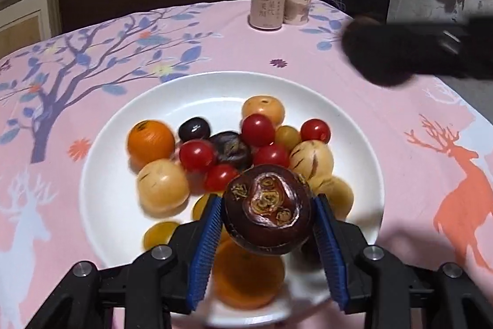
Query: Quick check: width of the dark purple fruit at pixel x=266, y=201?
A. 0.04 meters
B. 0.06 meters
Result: A.
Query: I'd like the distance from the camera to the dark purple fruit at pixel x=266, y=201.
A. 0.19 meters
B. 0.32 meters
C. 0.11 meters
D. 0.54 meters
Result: C.
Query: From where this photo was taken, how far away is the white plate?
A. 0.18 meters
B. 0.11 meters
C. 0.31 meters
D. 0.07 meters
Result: A.
